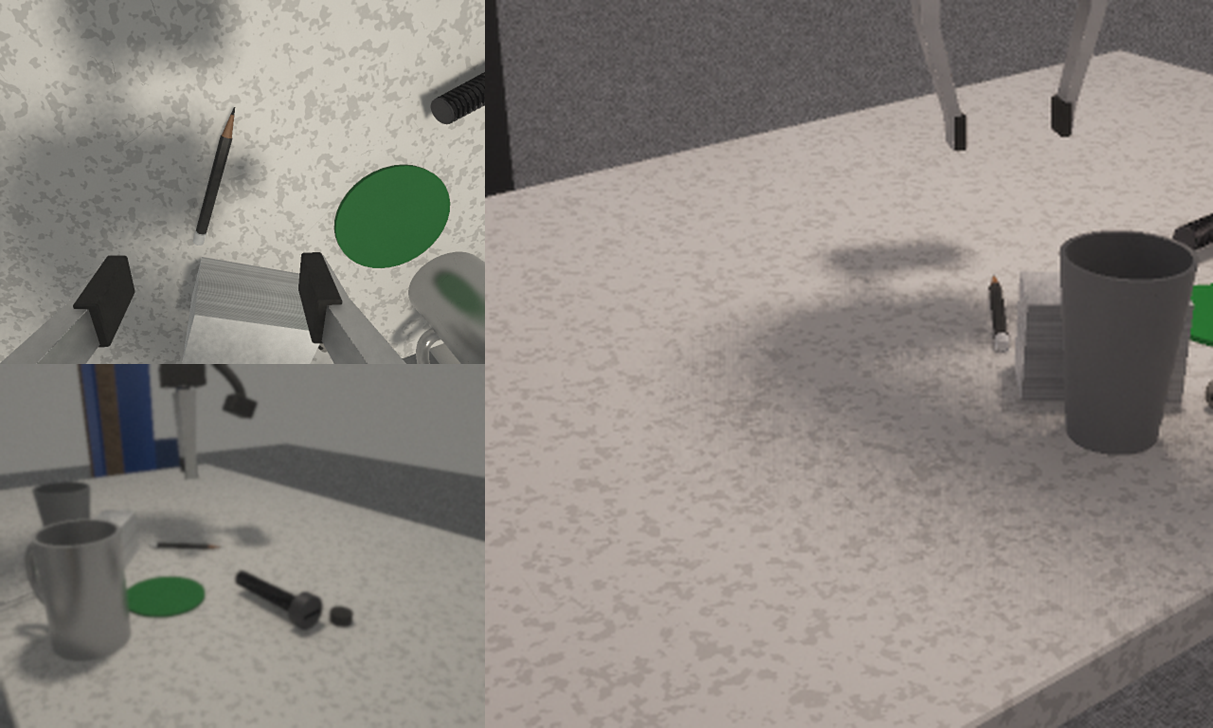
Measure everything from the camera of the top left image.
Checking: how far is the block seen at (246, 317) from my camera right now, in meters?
roughly 0.185 meters
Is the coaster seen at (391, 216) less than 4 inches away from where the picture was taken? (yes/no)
no
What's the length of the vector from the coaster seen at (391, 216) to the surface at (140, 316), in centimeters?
roughly 24.0 centimeters
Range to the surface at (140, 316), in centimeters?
roughly 25.2 centimeters
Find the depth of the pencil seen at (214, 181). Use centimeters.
roughly 19.9 centimeters
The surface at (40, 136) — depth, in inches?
roughly 7.4 inches
